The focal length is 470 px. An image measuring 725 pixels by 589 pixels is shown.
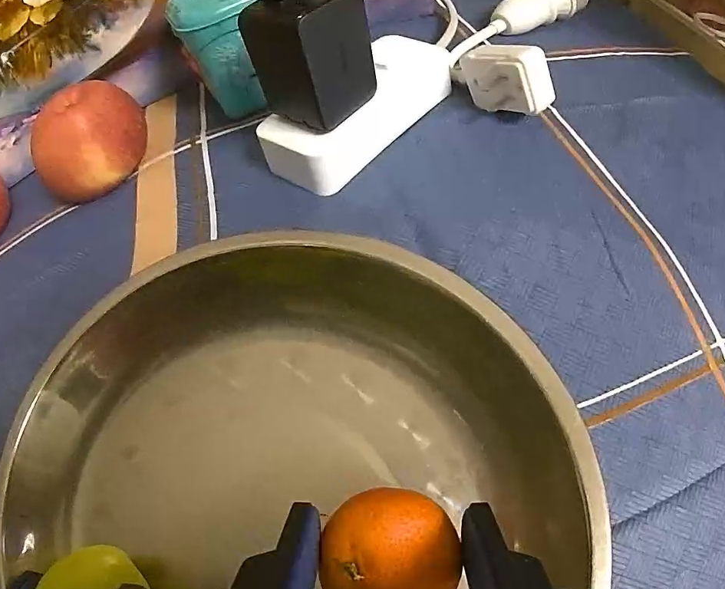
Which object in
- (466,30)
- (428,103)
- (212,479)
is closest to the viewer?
(212,479)

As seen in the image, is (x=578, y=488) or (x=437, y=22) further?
(x=437, y=22)

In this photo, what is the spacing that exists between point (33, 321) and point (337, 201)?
18.1 centimetres

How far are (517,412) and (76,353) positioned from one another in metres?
0.17

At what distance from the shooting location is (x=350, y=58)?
0.19 m

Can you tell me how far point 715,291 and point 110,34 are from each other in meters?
0.40

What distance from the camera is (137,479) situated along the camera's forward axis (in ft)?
0.55

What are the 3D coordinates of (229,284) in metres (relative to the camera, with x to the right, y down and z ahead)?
(-0.054, -0.005, 0.185)

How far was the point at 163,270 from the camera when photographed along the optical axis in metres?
0.18

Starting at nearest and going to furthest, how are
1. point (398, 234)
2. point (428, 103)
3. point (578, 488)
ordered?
point (578, 488), point (398, 234), point (428, 103)

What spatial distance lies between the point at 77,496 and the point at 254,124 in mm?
224

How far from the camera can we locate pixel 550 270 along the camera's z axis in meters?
0.19

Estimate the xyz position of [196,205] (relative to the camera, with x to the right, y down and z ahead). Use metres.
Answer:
(-0.087, -0.050, 0.239)

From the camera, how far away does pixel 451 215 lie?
214mm

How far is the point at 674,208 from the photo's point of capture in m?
0.20

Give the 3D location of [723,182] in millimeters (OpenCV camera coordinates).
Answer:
(206, -79, 212)

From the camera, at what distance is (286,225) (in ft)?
0.74

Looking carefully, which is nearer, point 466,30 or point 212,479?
point 212,479

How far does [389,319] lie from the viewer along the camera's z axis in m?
0.17

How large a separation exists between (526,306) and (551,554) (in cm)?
9.8

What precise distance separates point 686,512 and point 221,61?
314 mm

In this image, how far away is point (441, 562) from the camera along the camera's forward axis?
3.70 inches
